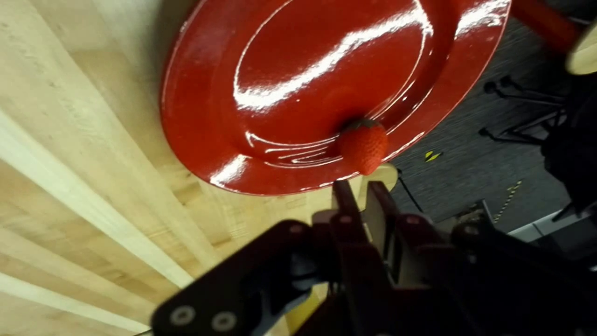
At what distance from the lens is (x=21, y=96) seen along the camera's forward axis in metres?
0.198

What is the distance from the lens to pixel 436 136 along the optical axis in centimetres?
217.3

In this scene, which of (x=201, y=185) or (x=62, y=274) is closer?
(x=201, y=185)

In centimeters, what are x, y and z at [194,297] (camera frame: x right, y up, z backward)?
(-2.6, -3.3, -8.7)

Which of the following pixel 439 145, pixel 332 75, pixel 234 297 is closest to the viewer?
pixel 234 297

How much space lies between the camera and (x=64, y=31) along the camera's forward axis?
0.580 feet

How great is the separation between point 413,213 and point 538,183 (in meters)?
3.975

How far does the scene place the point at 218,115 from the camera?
0.240 metres

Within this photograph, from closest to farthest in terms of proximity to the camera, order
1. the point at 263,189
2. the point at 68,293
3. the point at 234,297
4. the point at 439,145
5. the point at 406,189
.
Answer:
the point at 234,297 < the point at 263,189 < the point at 68,293 < the point at 439,145 < the point at 406,189

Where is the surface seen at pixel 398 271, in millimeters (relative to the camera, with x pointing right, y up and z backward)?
(37, -38, -127)

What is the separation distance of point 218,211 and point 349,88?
0.196 metres

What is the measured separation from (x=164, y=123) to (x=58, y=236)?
19.9 centimetres

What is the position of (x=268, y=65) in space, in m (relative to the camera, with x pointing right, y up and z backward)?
(-0.020, 0.069, -0.229)

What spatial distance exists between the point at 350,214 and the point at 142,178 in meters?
0.220

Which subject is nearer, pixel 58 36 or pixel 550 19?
pixel 58 36

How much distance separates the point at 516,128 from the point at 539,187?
1.557 metres

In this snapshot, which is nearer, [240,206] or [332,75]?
[332,75]

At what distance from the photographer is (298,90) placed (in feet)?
0.847

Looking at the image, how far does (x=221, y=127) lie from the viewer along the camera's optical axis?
0.248 m

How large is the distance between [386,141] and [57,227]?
0.304 meters

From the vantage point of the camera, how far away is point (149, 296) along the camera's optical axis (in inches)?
20.45

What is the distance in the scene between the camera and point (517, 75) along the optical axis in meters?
2.021

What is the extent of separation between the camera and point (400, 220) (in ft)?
0.416
